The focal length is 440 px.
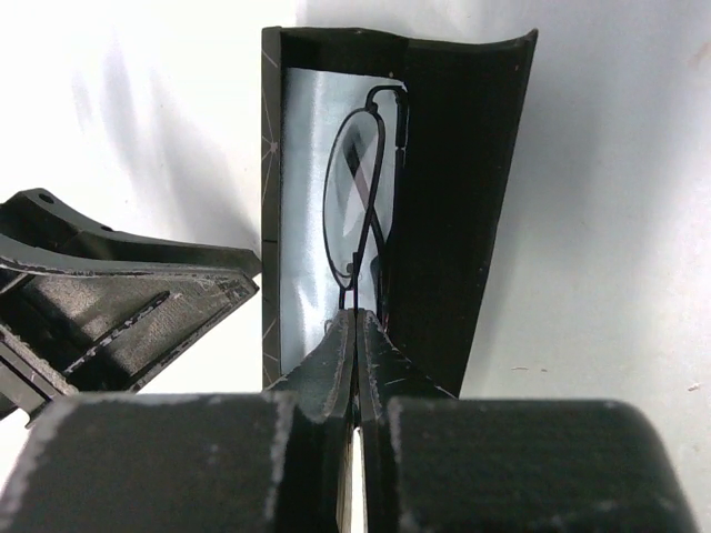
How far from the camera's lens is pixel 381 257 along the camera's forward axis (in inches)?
6.52

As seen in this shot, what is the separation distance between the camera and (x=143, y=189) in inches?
11.52

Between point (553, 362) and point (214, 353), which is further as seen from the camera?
point (214, 353)

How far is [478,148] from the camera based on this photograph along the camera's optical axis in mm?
130

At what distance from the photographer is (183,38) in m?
0.224

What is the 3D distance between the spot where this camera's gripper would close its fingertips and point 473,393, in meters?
0.057

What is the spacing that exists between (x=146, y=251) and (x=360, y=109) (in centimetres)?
13.1

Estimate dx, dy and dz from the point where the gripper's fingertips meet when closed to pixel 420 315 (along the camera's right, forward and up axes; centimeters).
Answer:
(2.3, 1.0, 0.0)

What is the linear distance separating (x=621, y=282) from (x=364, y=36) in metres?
0.108

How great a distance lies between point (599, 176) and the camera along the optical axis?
121 mm

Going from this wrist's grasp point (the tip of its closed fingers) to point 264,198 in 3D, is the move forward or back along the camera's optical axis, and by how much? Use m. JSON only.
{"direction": "forward", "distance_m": 0.020}

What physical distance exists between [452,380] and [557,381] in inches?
1.38

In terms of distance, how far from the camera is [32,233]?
0.208m

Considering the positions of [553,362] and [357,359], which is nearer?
[357,359]

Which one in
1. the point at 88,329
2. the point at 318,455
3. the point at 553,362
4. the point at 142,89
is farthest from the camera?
the point at 142,89

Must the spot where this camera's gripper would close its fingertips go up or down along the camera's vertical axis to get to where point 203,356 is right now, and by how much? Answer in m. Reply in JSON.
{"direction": "down", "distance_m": 0.044}

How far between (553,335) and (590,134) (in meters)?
0.063

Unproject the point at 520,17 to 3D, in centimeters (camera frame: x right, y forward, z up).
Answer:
(4.6, 12.3, 7.2)

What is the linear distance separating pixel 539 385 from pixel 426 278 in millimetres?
54

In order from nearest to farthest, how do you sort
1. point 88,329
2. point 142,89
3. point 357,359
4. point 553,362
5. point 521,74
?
point 357,359, point 521,74, point 553,362, point 88,329, point 142,89

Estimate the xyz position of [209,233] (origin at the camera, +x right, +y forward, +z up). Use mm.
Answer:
(-89, 256, 21)

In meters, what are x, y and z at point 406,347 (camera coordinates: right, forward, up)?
(0.017, 0.166, -0.030)

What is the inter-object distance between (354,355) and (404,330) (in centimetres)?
6.7

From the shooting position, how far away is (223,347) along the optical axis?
279 mm

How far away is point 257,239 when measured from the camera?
0.751 feet

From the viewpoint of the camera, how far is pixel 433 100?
137 millimetres

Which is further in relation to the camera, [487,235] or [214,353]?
[214,353]
